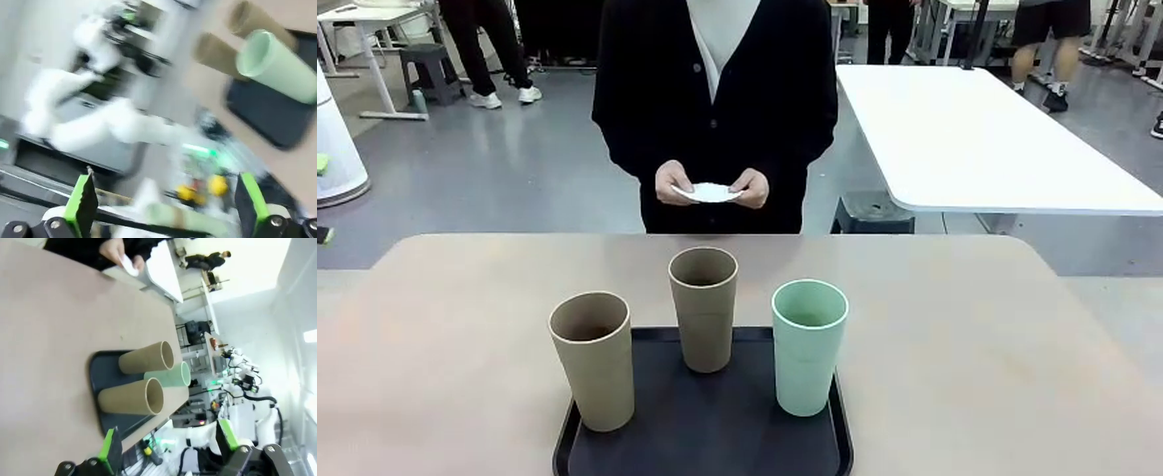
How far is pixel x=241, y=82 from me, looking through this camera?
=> ~28.2 in
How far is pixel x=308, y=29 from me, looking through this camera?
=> ~20.3 in
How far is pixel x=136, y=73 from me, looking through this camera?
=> ~174.2 in
